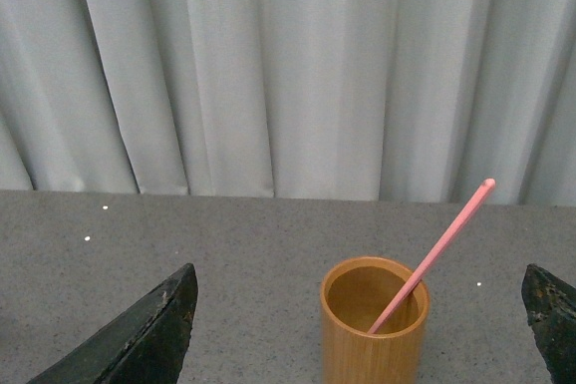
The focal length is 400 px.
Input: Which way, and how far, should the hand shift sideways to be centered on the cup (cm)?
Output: Right by 2.8 cm
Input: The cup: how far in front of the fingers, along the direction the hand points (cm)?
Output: Approx. 10.4 cm
